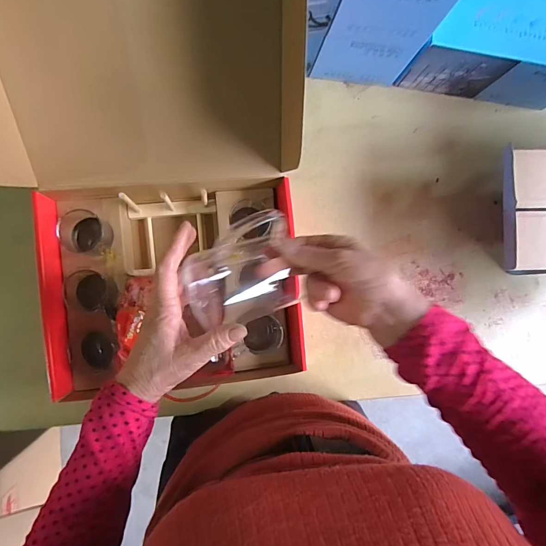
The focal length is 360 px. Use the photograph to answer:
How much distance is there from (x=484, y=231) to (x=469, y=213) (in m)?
0.043

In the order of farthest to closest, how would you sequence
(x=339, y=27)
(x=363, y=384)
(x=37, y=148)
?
1. (x=363, y=384)
2. (x=339, y=27)
3. (x=37, y=148)

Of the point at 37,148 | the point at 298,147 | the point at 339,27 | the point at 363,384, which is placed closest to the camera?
the point at 298,147

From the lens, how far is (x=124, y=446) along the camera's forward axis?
30.2 cm

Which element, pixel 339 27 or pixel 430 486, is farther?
pixel 339 27

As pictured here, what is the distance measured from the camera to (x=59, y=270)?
489 millimetres

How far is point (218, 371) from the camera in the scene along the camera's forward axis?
0.527 m

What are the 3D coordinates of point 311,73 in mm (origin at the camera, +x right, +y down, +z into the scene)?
(64, -333, 625)

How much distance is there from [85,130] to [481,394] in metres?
0.512

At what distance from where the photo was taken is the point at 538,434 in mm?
290

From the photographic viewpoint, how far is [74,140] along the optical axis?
0.449 meters

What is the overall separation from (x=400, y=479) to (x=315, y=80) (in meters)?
0.623

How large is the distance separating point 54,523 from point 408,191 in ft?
2.167

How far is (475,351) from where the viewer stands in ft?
1.024

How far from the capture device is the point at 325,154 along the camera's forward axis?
64.8 cm

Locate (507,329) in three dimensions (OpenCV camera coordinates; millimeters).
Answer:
(438, 107, 679)

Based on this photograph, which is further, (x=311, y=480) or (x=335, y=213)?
(x=335, y=213)

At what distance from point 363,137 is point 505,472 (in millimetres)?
536

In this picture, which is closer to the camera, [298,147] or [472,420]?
[472,420]

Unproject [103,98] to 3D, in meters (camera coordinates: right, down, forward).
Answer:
(-0.203, -0.207, 0.439)

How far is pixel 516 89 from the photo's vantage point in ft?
2.119

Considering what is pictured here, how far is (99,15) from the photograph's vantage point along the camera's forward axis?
404mm

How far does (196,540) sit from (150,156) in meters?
0.429
